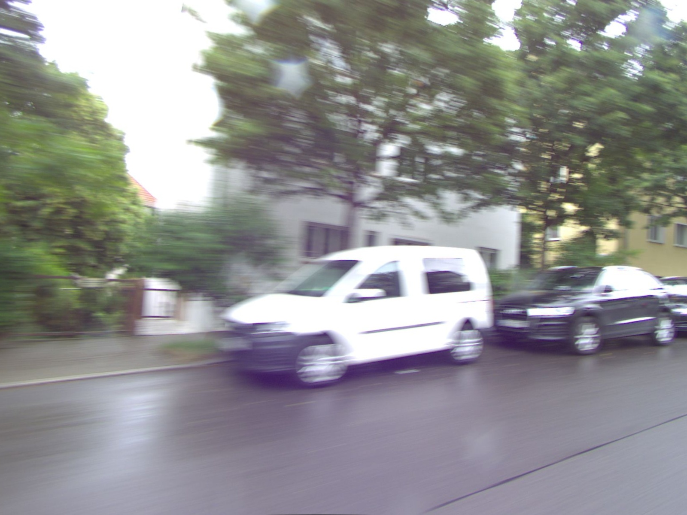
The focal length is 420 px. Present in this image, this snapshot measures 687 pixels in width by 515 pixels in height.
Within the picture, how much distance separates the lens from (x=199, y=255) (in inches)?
257

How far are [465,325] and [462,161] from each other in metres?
4.73

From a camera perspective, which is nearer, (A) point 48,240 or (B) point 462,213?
(B) point 462,213

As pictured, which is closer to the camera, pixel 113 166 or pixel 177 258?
pixel 177 258

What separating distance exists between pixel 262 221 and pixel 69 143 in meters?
5.58

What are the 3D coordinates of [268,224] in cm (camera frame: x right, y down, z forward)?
(-129, -54, 717)

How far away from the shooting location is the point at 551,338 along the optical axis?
304 inches

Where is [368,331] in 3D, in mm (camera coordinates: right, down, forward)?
(323, 943, 5648)

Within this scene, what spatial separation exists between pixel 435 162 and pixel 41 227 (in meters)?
20.8

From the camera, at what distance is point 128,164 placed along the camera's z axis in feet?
36.5

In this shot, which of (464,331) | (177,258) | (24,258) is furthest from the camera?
(24,258)

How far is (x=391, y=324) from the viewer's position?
232 inches

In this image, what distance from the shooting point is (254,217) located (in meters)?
7.15

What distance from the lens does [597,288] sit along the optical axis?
838 centimetres

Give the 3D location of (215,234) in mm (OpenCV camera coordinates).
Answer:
(-2121, -358, 6903)

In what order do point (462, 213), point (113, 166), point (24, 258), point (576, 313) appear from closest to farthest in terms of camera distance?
point (576, 313) < point (24, 258) < point (113, 166) < point (462, 213)

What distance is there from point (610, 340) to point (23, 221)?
2751cm

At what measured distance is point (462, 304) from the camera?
677 cm

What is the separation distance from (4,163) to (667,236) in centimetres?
2620

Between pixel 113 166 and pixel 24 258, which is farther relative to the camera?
pixel 113 166

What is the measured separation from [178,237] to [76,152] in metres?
4.58

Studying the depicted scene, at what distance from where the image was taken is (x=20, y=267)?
335 inches

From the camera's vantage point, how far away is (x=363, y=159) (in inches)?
349
